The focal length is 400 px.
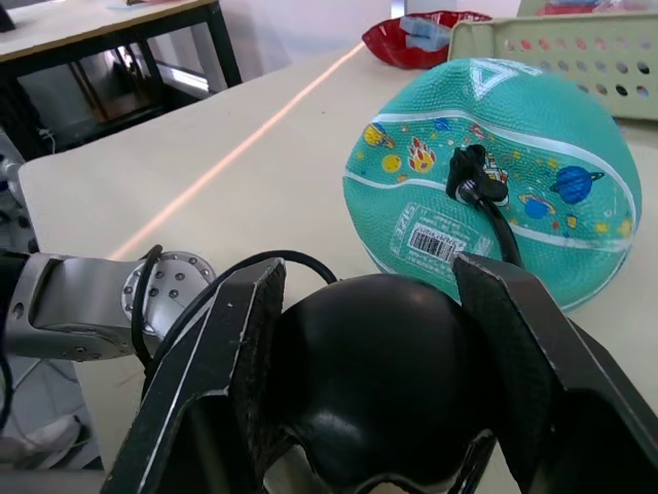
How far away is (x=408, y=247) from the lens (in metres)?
0.237

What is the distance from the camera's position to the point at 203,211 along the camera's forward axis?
45.0 cm

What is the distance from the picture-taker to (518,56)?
1.490 ft

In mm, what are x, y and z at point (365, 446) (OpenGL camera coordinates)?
(6, -32, -62)

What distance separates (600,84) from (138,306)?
0.487 meters

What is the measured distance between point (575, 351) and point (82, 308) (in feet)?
0.847

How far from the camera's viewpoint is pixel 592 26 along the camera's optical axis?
399 millimetres

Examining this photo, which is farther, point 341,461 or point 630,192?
point 630,192

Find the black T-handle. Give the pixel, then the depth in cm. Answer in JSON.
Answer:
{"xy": [374, 385], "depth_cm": 6.6}

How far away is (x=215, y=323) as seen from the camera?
0.066m

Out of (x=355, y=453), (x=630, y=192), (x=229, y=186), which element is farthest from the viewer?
(x=229, y=186)

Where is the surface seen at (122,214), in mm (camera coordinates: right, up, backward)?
(-245, 31, -475)

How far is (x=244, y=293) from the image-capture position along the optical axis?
0.238ft

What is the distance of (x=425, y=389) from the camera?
66 millimetres

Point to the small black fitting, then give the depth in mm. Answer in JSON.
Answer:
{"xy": [472, 175], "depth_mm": 218}

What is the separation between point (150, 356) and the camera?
0.239 m

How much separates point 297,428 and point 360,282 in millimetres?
31

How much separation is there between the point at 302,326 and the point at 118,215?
0.468m

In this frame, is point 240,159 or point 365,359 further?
point 240,159
